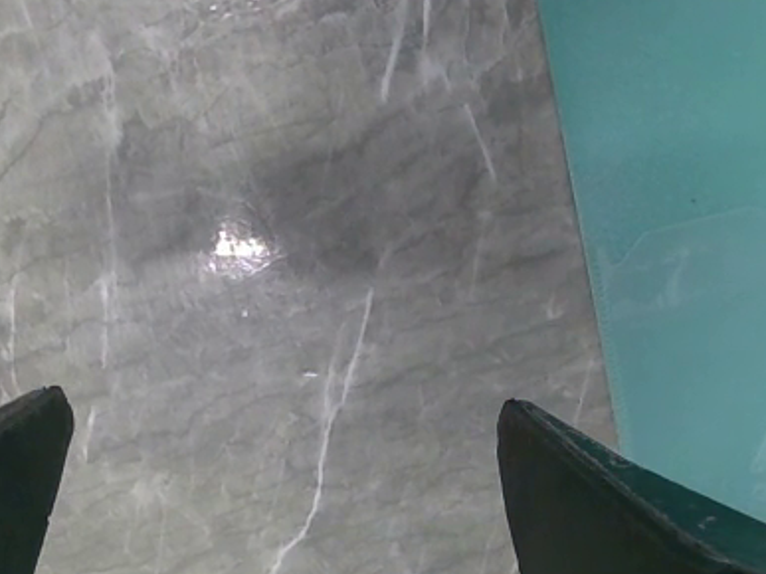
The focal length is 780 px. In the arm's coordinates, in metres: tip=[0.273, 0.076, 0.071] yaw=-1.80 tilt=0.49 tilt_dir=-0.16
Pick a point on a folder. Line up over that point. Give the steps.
Folder: pixel (747, 141)
Spot straight below the gripper: (298, 300)
Gap right in the image ≈ 0.108 m
Gap up in the image ≈ 0.045 m
Image right, in the arm's axes = (cos(yaw), sin(yaw)) = (cos(-1.80), sin(-1.80)) = (-0.227, -0.974)
Image up, in the arm's axes = (-sin(yaw), cos(yaw)) = (0.974, -0.227)
Move = gap right * image right + gap up * image up = 0.108 * (-0.227, -0.974) + 0.045 * (0.974, -0.227) = (0.019, -0.115) m
Goal = tip + move = (0.273, 0.076) + (0.019, -0.115) = (0.292, -0.039) m
Distance to move = sqrt(0.019^2 + (-0.115)^2) = 0.117 m
Lined up to begin with (within 0.02 m)? 0.117 >= 0.02, so no
